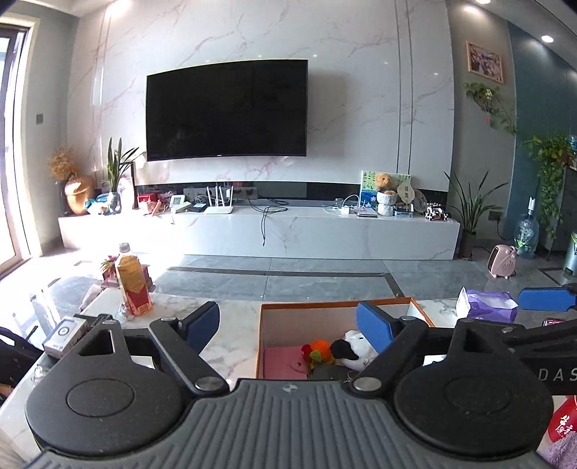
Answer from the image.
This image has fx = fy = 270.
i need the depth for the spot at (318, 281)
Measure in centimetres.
Roughly 141.6 cm.
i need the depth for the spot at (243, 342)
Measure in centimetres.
Roughly 46.0 cm.
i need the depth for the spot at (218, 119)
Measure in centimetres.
Roughly 141.2 cm.
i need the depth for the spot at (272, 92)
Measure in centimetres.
Roughly 136.9 cm.
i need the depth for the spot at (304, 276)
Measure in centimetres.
Roughly 145.4 cm.
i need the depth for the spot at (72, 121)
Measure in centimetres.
Roughly 154.9 cm.
